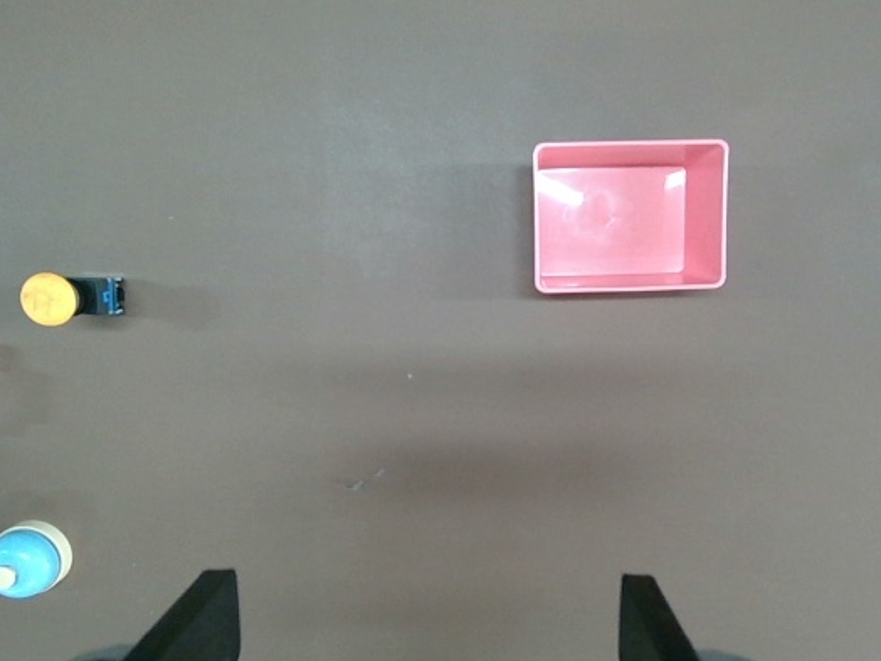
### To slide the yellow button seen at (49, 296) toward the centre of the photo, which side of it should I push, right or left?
left

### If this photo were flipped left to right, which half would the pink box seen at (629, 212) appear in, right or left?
left

